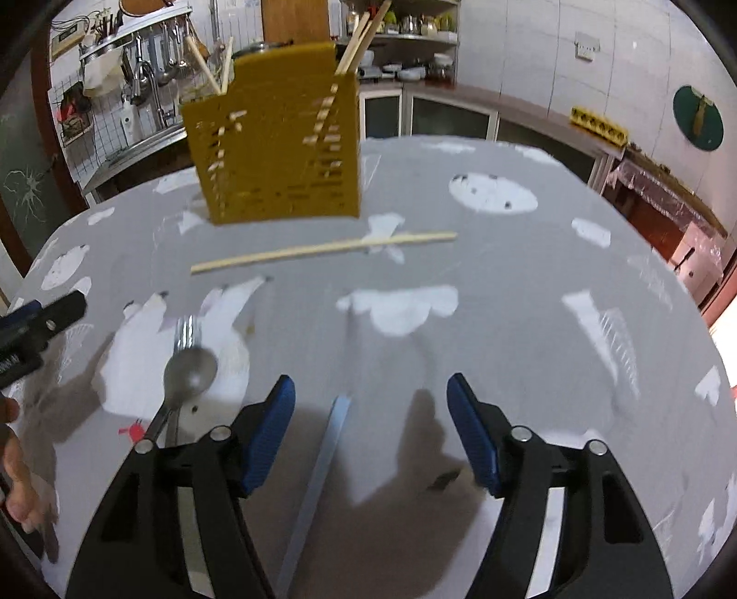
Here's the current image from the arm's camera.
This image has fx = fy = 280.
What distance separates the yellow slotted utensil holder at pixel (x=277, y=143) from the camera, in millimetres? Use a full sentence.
The distance between the lens and the yellow slotted utensil holder at pixel (x=277, y=143) is 197 millimetres.
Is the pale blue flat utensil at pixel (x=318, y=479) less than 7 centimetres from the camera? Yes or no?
no
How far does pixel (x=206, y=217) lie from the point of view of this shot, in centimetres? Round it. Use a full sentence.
From the lens, pixel (x=206, y=217) is about 26 centimetres away.
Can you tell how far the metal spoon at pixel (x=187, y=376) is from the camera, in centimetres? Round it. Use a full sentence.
The camera is separated from the metal spoon at pixel (x=187, y=376) by 15 centimetres.
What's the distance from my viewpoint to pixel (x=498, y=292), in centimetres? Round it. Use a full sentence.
Pixel (x=498, y=292) is at a depth of 19 centimetres.
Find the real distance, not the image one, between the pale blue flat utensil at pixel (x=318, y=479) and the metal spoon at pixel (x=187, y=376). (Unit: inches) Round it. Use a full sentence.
Going straight from the pale blue flat utensil at pixel (x=318, y=479) to the metal spoon at pixel (x=187, y=376) covers 4 inches.
